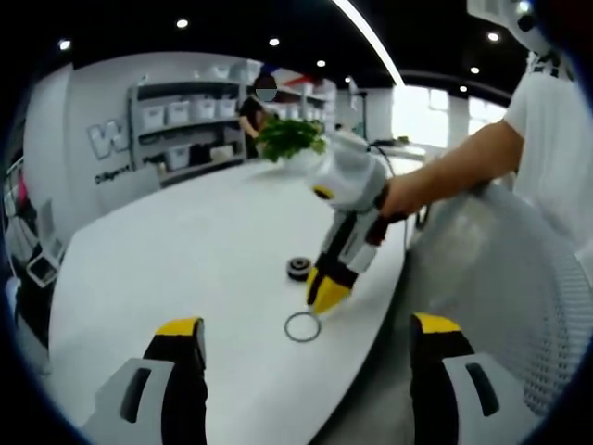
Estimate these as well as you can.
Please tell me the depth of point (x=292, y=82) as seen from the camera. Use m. 3.09 metres.
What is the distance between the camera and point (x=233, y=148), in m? 2.82 metres.
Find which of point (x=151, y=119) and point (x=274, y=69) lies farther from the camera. Point (x=274, y=69).
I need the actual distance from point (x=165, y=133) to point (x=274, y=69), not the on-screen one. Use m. 2.36 metres.
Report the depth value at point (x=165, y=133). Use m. 1.88 metres.
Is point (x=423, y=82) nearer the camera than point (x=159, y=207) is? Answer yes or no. No.
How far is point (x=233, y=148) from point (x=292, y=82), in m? 1.82 metres.
